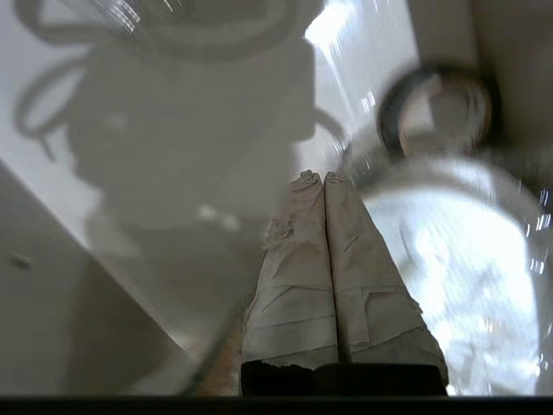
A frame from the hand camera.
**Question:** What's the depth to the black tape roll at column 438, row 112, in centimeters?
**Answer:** Approx. 19.3 centimeters.

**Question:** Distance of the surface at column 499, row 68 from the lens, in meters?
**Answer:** Approx. 0.178 meters.

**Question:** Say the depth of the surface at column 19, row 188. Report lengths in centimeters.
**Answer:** Approx. 19.7 centimeters.

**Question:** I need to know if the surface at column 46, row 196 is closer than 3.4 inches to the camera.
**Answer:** No.

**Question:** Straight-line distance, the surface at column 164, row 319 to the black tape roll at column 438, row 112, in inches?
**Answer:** Approx. 8.6 inches.

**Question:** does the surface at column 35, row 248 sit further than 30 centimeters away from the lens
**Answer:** No.

